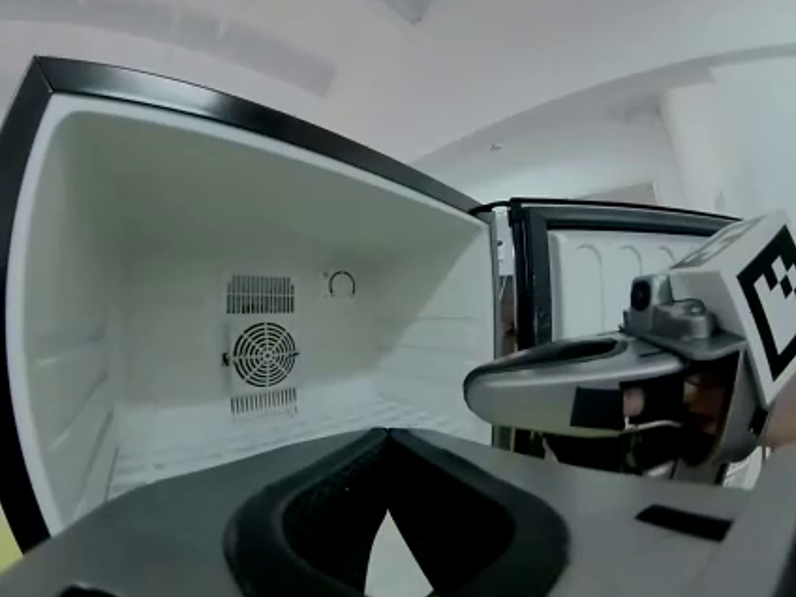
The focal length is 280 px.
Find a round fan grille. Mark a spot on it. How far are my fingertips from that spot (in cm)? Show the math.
Where the fingertips would meet: pixel (404, 418), depth ≈ 11.0 cm
Round fan grille: pixel (267, 357), depth ≈ 34.5 cm
Forward = object depth - fingertip depth = 34.5 - 11.0 = 23.5 cm
Right of the fingertips ≈ -16.1 cm
Down from the fingertips ≈ 3.6 cm
Straight-line distance = √(forward² + right² + down²) = √(23.5² + (-16.1)² + 3.6²) = 28.7 cm
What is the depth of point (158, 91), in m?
0.106
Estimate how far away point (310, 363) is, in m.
0.388
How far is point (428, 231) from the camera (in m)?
0.327
